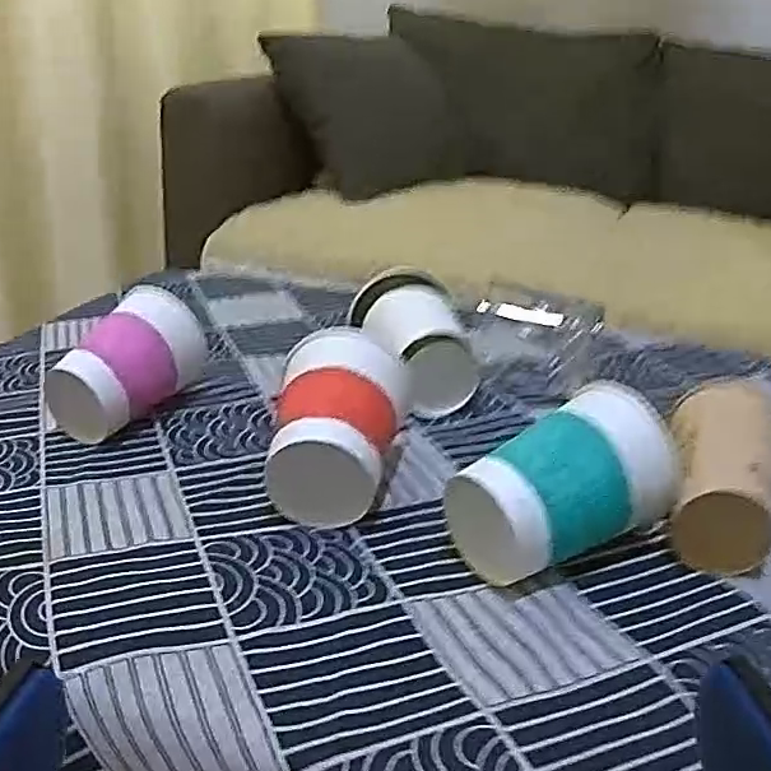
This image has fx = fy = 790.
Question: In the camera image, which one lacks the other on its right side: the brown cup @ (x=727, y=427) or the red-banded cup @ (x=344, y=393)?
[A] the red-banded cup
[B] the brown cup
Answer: [B] the brown cup

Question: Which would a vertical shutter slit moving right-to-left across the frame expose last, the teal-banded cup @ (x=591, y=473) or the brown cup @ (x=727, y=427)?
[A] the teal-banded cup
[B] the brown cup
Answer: [A] the teal-banded cup

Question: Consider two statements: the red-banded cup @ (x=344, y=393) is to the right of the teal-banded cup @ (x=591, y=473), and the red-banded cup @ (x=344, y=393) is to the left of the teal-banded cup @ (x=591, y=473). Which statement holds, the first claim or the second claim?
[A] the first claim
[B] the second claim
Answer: [B] the second claim

